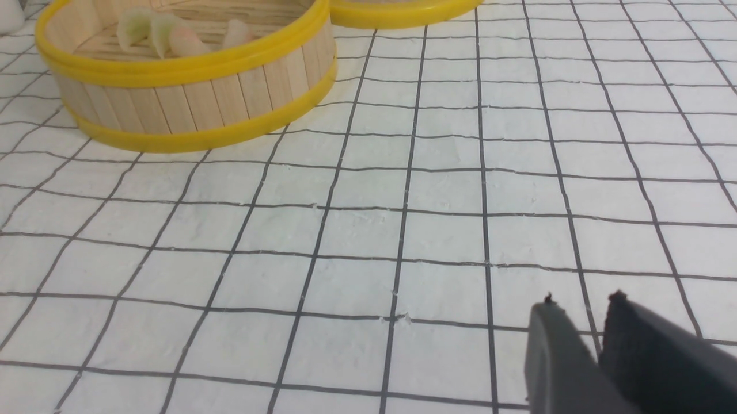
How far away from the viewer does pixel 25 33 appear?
1.800 feet

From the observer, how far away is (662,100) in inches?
15.51

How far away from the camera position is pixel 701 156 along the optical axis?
0.34m

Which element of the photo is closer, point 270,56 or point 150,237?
point 150,237

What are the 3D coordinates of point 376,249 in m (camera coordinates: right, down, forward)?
(-0.002, 0.019, 0.297)

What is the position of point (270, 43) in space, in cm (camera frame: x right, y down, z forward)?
(-7.4, -11.8, 35.6)

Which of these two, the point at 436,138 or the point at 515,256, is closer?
the point at 515,256

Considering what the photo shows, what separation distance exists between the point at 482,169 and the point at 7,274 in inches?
11.41

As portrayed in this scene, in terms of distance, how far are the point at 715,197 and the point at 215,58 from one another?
32.3cm

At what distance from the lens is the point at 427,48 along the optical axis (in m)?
0.48

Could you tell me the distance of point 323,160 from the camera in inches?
14.23

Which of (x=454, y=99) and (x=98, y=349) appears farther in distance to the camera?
(x=454, y=99)

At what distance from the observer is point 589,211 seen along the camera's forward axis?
0.31 metres

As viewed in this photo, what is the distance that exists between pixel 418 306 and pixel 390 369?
38mm

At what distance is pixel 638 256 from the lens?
11.15 inches

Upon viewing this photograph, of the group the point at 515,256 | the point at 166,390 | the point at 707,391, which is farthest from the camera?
the point at 515,256

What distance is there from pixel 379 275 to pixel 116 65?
8.68 inches

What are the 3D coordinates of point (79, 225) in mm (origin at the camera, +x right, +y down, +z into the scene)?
(-185, 5, 324)

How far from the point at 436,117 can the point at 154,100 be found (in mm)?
198

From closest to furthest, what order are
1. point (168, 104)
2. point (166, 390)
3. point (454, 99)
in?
point (166, 390)
point (168, 104)
point (454, 99)

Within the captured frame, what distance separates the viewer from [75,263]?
30.1cm

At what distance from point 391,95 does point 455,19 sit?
0.16m

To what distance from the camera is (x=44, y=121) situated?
417mm
